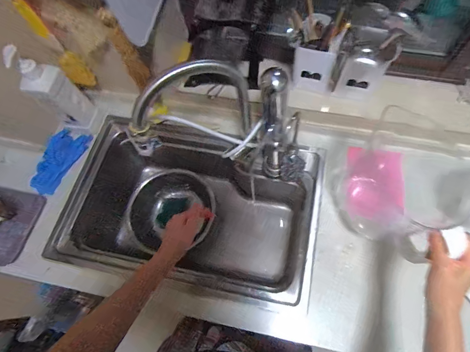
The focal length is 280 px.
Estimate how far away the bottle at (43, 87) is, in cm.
70.4
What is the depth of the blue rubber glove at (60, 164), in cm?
77.0
